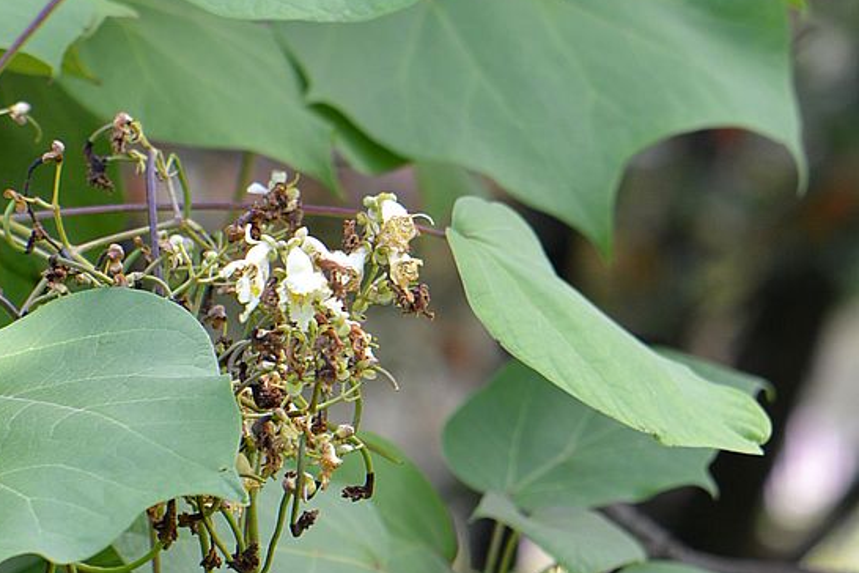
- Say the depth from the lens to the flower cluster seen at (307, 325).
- 79.6 cm
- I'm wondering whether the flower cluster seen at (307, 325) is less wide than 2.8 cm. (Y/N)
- N
